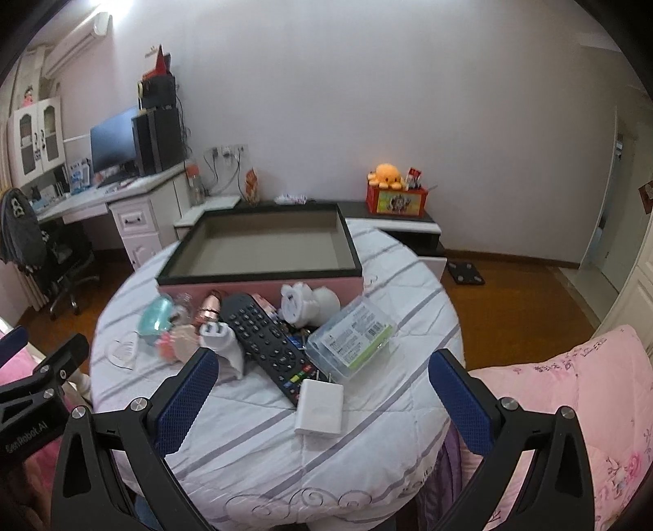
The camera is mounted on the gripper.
Estimate how far the striped white cloth at [253, 433] lies from the white charger block at [320, 406] in the physical scene.
Answer:
70 mm.
Estimate how far the white plug adapter at [222, 341] lies from pixel [273, 436] in the physical scene.
Answer:
106 mm.
Estimate how far the red toy box at [396, 200] lies from the black remote at [269, 343] in the physical scene.
Answer:
1272 mm.
Estimate how far the white round gadget at [304, 304] lies from pixel [387, 192] in the physical scene.
Answer:
1203 mm.
Estimate how far pixel [322, 393] lies from pixel [263, 285] in the physical scene.
Answer:
160 mm.
Estimate how far pixel [522, 330] lies from pixel [254, 219] in the physical scene.
Answer:
1606 mm.
